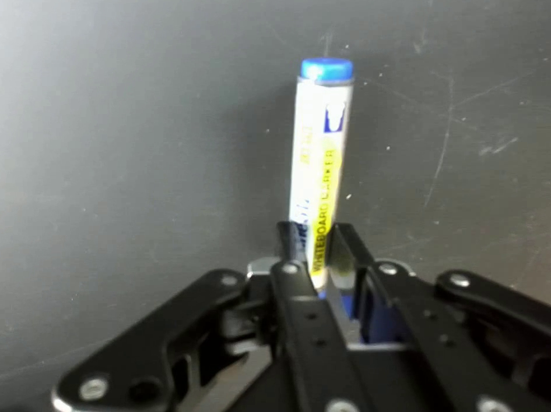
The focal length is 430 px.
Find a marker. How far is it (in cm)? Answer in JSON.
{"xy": [324, 79], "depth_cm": 14.1}
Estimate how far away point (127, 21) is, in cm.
16.7
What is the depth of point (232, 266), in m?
0.217
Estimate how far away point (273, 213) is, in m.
0.206
